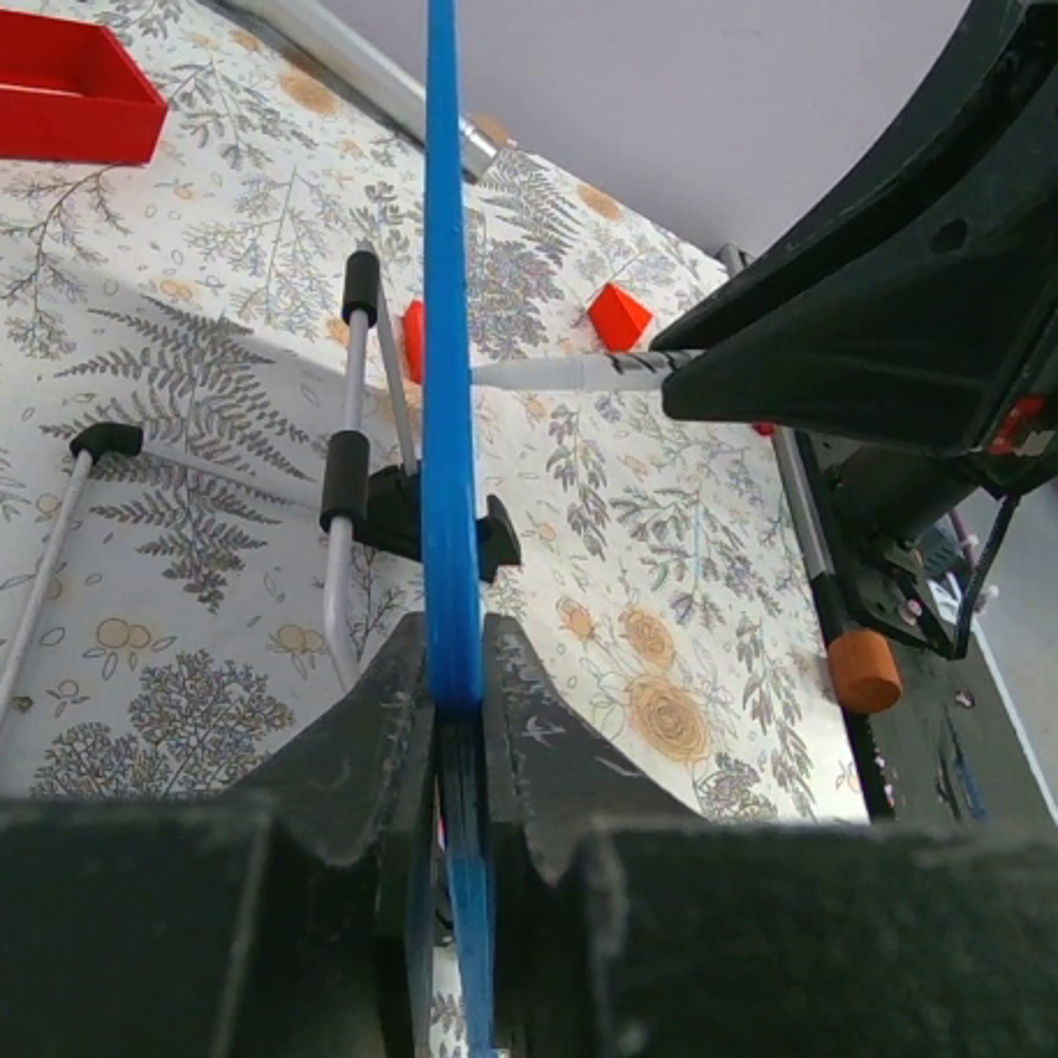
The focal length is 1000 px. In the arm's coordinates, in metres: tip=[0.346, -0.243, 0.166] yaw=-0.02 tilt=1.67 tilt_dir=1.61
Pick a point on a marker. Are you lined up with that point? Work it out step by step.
Marker: at (607, 369)
Spot straight below the gripper: (164, 999)
Offset right in the picture ≈ 0.049 m
Offset up in the picture ≈ 0.120 m
Picture right, in the arm's axes = (cos(yaw), sin(yaw)) = (cos(-0.02), sin(-0.02)) = (1.000, -0.020)
Picture up, in the arm's axes = (-sin(yaw), cos(yaw)) = (0.020, 1.000)
Move = offset right × picture right + offset up × picture up = 0.049 × (1.000, -0.020) + 0.120 × (0.020, 1.000) = (0.051, 0.119) m
Target = tip + move = (0.346, -0.243) + (0.051, 0.119) = (0.397, -0.124) m
Distance to move = √(0.051² + 0.119²) = 0.129 m
Lined up (within 0.02 m)? 0.129 ≥ 0.02, so no
